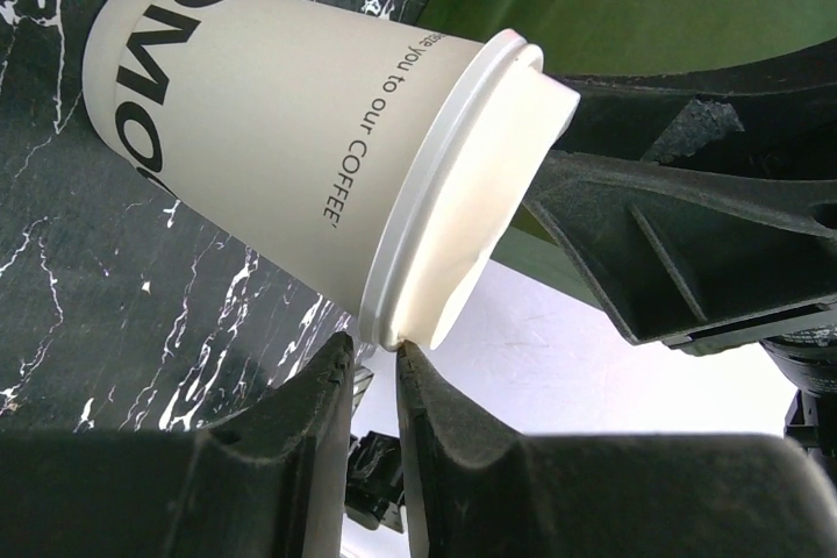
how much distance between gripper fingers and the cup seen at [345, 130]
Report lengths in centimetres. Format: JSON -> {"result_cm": 6.5}
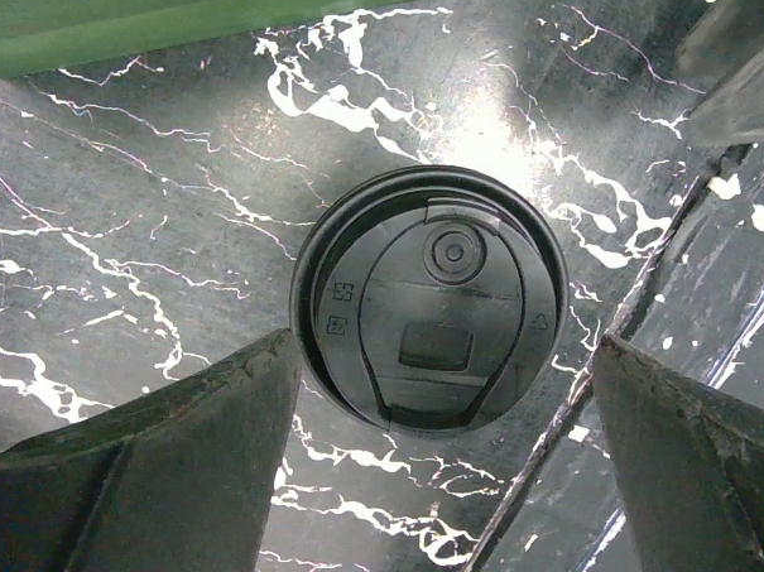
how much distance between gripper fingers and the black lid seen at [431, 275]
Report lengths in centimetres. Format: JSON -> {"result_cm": 1.9}
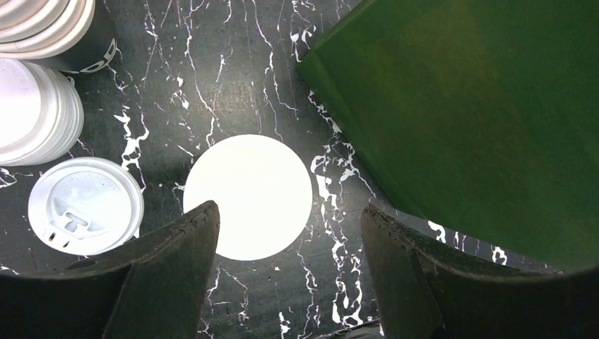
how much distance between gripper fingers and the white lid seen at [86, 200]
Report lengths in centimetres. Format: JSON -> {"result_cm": 21.5}
